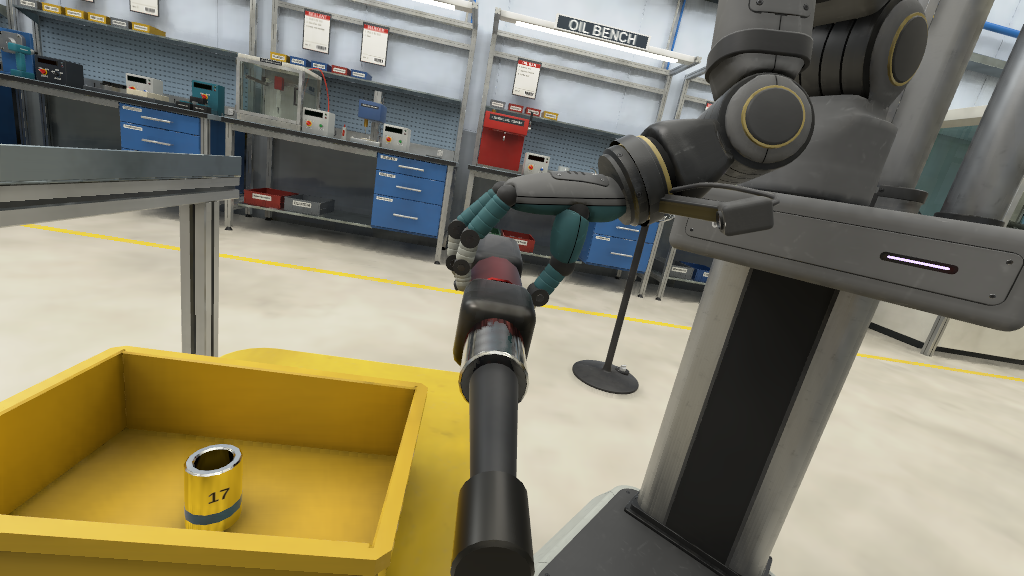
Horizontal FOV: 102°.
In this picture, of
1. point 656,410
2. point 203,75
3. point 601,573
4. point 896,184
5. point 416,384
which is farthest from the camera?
point 203,75

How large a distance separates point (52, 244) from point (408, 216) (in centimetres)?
210.6

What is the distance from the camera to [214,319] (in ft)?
2.781

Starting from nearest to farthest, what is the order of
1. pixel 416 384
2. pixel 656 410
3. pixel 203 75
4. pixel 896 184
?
1. pixel 416 384
2. pixel 896 184
3. pixel 656 410
4. pixel 203 75

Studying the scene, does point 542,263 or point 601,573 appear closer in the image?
point 601,573

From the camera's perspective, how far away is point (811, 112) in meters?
0.277

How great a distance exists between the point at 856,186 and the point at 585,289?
339.4 cm

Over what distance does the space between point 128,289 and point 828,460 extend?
126.53 inches

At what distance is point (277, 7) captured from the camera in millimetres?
3641

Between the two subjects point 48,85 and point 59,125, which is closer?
point 48,85

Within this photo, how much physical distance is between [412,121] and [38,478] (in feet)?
13.732

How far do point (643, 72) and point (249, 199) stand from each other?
12.399 feet

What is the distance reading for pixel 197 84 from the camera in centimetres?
340.9

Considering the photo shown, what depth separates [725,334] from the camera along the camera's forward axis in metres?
0.724

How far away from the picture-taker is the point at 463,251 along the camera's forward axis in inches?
11.36

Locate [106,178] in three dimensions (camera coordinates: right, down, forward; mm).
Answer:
(-525, -142, 544)

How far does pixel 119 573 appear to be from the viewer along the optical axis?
0.158 meters

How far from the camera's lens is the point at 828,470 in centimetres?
162.8

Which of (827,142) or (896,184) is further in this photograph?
(896,184)

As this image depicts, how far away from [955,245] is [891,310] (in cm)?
515.0

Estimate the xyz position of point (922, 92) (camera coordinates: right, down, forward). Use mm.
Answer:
(539, -257, 552)

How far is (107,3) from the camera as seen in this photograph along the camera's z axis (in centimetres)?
358.2

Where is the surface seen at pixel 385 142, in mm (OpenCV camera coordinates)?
(-1047, -1204, 3478)
